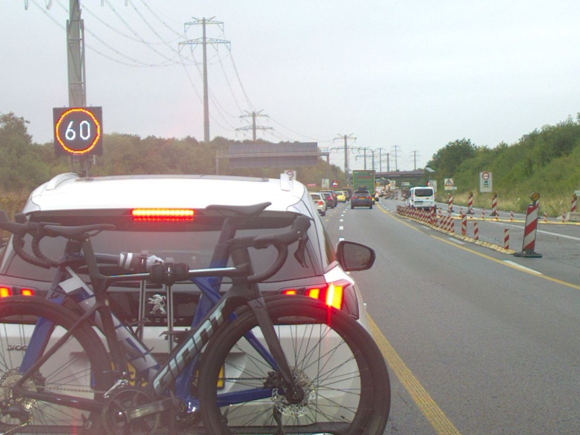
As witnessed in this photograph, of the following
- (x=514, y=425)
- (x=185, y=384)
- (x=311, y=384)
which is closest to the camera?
(x=185, y=384)

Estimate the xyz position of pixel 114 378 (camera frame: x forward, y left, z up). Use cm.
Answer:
(648, 68, -62)

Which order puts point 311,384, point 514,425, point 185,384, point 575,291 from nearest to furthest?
point 185,384
point 311,384
point 514,425
point 575,291

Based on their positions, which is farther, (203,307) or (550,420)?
(550,420)

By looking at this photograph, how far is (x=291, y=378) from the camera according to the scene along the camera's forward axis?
589 centimetres

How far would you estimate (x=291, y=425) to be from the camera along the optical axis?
593 cm

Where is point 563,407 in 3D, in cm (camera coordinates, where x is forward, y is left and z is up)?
(1189, -194, -134)

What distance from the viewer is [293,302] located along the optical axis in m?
6.47

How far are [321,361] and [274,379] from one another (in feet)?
0.71

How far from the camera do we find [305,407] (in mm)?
5802

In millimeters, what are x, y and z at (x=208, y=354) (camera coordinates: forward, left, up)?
(5823, 286, -474)

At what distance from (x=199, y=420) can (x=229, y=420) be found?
0.11 metres

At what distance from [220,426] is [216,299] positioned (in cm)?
49

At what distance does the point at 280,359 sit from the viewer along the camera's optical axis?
5896mm

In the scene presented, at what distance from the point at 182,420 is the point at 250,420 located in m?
0.69

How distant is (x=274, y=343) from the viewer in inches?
234

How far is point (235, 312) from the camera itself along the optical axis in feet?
19.4

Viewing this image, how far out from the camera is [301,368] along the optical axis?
613 centimetres

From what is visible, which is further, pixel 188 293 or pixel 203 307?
pixel 203 307

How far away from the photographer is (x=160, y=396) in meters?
6.41

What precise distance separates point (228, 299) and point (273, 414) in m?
0.59

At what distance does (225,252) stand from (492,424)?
5329 millimetres

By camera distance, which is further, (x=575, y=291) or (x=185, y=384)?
(x=575, y=291)
